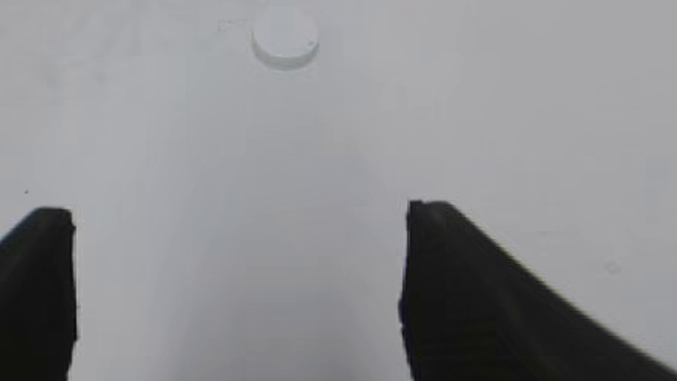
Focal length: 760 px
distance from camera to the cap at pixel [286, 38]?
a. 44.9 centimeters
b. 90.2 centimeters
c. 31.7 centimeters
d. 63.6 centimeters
a.
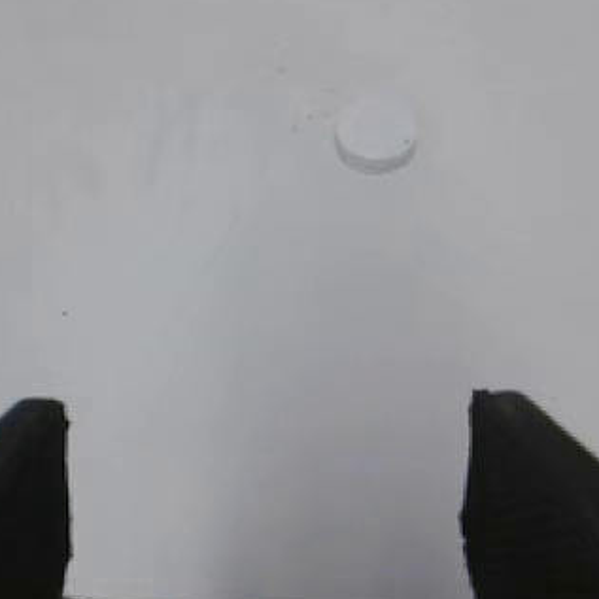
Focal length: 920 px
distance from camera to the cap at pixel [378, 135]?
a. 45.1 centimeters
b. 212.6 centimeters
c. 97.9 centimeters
a.
